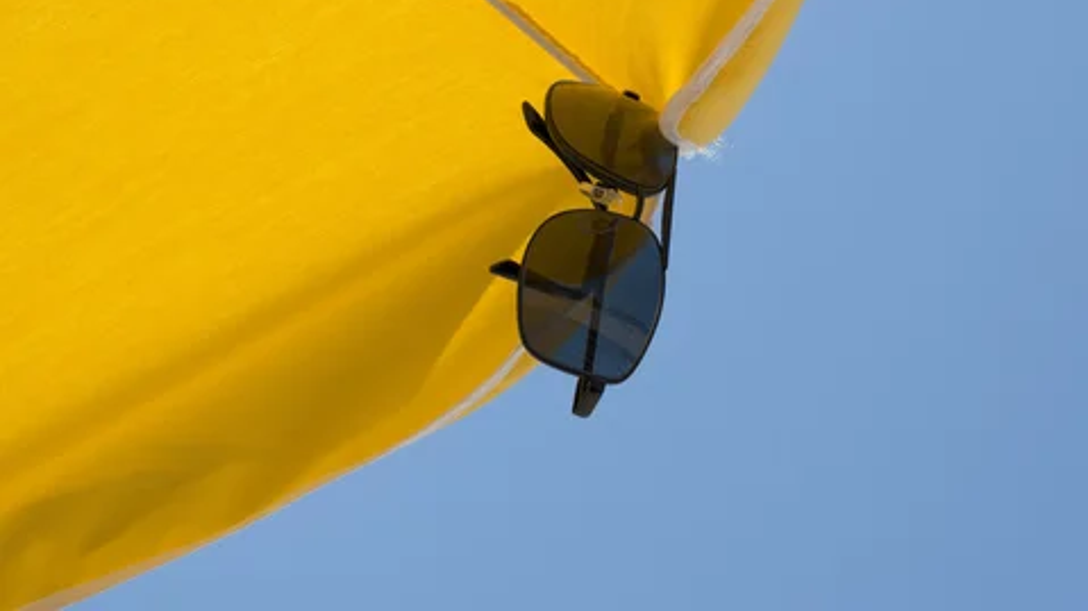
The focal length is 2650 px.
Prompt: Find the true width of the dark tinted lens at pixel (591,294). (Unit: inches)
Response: 2.2 in

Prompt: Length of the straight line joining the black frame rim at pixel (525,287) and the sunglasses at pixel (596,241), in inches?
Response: 1.1 in

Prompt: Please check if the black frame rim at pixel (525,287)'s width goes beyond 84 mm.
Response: no

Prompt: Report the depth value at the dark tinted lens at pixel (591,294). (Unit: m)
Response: 0.917 m

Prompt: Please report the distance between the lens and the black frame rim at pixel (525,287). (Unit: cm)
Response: 91.3 cm

